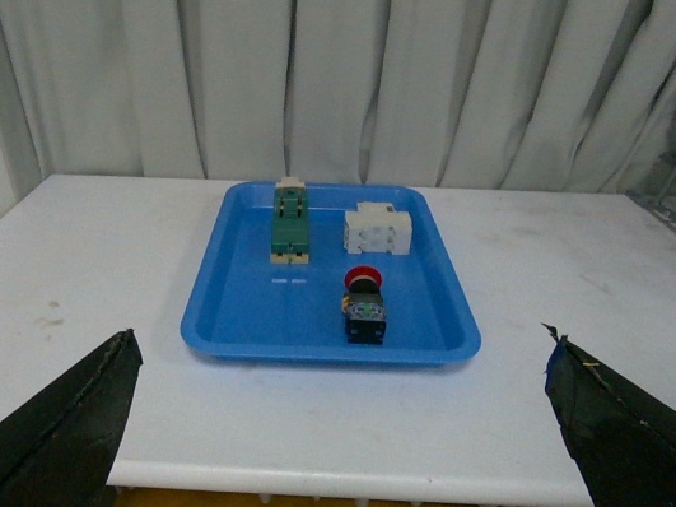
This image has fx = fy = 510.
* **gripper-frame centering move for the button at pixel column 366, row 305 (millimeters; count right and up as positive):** (60, -224)
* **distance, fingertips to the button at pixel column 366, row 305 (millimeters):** 372
